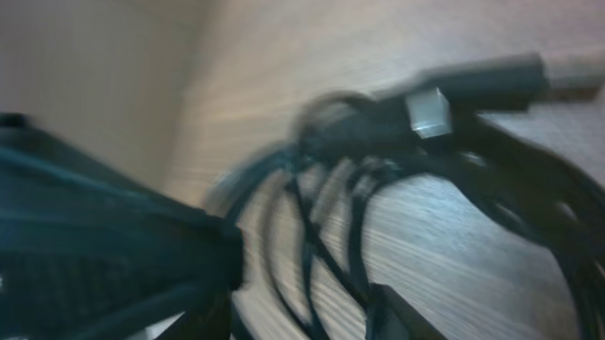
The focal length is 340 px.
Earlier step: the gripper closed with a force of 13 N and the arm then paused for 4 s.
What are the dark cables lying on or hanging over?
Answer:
The dark cables are over a light brown surface.
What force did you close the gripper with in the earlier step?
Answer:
13 N
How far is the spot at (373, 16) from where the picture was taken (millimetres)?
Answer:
About 253mm.
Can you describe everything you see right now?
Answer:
The view is blurry and shows a tangle of dark cables over a pale brown surface. A dark gripper finger reaches in from the left, and a thicker dark object with a small pale patch lies towards the upper right.
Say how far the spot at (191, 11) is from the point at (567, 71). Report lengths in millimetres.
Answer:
About 930mm.
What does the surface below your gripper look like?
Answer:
A pale, light brown, wood-like surface
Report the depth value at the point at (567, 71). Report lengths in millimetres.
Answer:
About 133mm.
